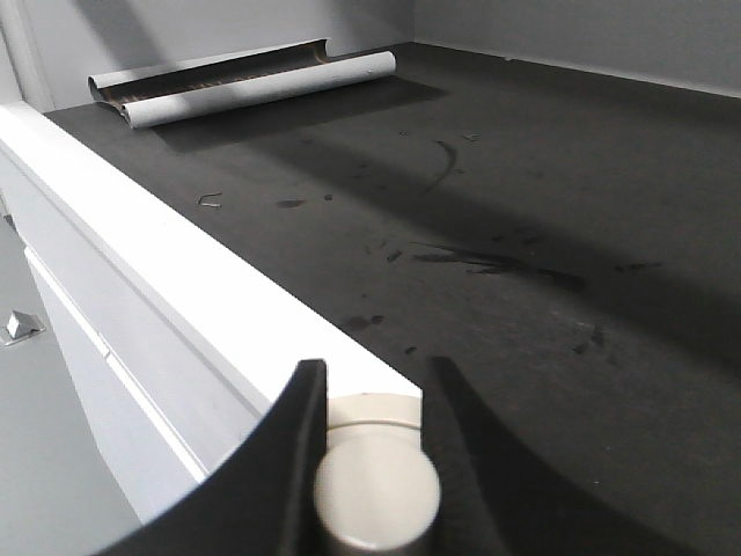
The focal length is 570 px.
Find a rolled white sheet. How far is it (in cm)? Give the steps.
Location: (244, 83)
Endpoints: (103, 104), (394, 56)
Size in the image = √((394 − 103)² + (104 − 56)²) = 295 px
Physical size ≈ 44.3 cm
Distance = focal length × physical size ÷ size in the image = 570 × 44.3 ÷ 295 = 85.6 cm
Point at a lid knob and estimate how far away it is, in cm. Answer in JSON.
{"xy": [378, 492], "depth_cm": 9.1}
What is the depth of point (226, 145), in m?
0.685
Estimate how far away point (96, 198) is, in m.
0.516
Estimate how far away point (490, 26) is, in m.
1.067
